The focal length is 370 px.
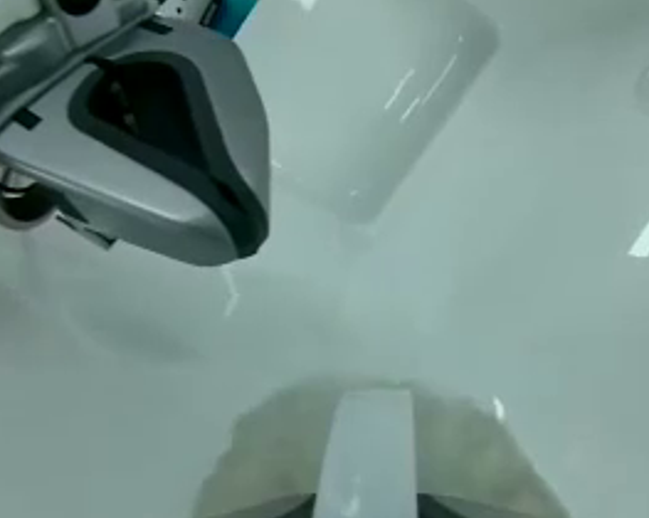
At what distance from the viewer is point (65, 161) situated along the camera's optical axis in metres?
0.101

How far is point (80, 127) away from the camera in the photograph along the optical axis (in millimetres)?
108

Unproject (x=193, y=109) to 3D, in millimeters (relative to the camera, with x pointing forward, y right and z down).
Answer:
(115, -41, -47)

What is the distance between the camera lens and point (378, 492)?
0.088 metres

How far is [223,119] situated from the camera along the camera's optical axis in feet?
0.373

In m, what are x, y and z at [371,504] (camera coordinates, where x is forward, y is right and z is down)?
(0.085, 0.011, 0.065)

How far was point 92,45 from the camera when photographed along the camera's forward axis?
0.425 feet

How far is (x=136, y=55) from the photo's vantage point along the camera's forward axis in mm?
126

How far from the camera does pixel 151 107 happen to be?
0.134 m

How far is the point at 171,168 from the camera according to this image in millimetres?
103

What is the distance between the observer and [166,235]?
10.5cm
